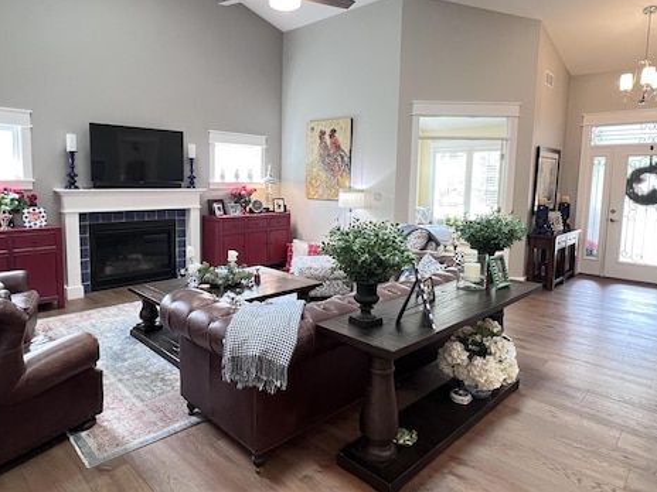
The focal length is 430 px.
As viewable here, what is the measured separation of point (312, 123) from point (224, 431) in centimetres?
522

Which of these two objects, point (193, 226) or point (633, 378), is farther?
point (193, 226)

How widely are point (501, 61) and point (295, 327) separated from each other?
203 inches

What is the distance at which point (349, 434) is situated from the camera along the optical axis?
2.61 meters

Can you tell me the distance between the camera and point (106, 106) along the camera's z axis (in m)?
5.28

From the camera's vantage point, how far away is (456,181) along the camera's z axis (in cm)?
902

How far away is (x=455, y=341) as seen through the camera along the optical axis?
2.92m

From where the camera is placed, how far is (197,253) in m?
6.29

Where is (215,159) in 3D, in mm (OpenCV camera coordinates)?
(-1799, -1394, 6604)

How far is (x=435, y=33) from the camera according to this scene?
5499 mm

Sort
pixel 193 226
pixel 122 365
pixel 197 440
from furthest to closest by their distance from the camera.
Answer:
pixel 193 226, pixel 122 365, pixel 197 440

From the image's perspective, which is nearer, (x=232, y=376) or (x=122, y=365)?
(x=232, y=376)

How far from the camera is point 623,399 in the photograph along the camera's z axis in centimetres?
317

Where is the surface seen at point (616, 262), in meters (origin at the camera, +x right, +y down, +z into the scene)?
(4.58, 0.23, 7.14)

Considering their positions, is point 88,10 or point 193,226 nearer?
point 88,10

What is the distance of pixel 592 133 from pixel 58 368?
7863mm

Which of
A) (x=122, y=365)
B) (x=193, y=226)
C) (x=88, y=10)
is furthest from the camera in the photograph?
(x=193, y=226)

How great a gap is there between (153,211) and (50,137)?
59.8 inches

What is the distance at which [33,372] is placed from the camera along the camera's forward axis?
82.7 inches

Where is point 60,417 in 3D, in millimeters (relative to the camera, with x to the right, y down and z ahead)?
(-1485, 943, 2329)

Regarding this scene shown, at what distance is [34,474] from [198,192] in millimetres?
4475

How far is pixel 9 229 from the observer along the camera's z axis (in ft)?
14.1

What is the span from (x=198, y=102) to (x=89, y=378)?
4742 mm
